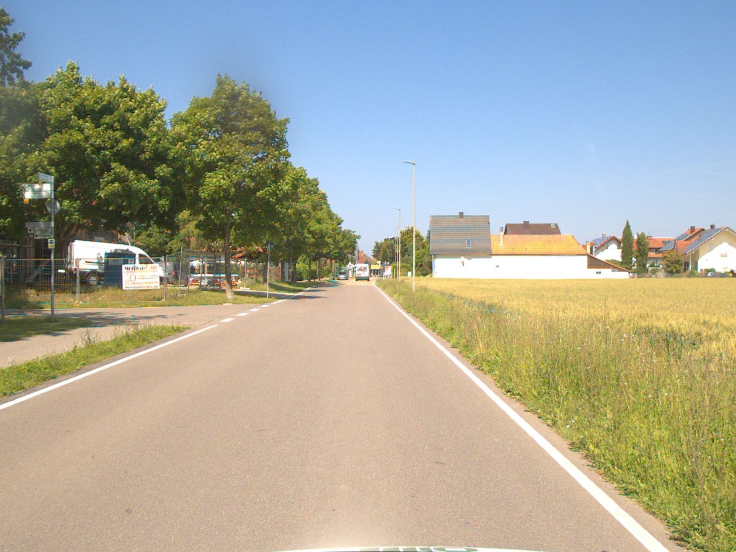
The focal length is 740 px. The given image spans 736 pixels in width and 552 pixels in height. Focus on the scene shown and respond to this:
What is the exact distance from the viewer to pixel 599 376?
724 centimetres

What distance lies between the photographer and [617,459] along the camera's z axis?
227 inches

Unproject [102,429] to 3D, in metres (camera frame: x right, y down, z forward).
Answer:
(-2.55, 1.41, 7.19)

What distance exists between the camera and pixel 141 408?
818 cm

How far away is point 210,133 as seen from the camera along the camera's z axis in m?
39.4

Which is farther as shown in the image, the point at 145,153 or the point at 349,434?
the point at 145,153

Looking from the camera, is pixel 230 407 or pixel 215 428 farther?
pixel 230 407

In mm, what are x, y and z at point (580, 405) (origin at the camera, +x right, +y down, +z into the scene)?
(2144, 1242, 7482)

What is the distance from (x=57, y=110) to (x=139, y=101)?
371 cm

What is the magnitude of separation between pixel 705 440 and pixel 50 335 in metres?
16.1

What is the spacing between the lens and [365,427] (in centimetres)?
732

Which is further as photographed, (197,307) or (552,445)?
(197,307)

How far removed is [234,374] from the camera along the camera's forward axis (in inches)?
429

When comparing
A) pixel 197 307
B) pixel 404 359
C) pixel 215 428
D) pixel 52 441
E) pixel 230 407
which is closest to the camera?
pixel 52 441

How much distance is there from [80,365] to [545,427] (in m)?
7.44

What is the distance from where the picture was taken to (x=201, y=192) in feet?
116

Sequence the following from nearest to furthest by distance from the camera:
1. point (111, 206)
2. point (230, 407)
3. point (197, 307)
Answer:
point (230, 407) → point (197, 307) → point (111, 206)

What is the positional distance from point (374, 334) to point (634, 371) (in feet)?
35.9

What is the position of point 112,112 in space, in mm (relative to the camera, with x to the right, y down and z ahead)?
(-11020, -6714, 32196)

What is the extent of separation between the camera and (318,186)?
248 feet

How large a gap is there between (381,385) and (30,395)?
14.3ft

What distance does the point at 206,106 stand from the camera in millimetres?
37244

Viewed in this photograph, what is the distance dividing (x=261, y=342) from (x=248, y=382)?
5.40 metres
